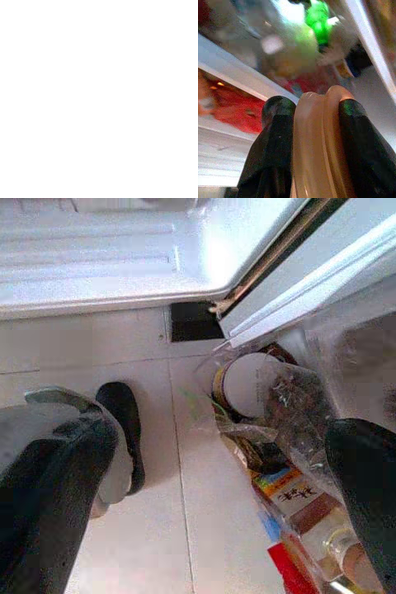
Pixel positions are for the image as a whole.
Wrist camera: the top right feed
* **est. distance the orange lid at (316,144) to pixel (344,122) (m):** 0.016
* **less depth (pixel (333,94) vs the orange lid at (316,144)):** orange lid at (316,144)
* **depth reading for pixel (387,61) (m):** 0.175
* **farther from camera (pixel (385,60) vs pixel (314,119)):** pixel (385,60)
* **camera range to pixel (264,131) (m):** 0.068
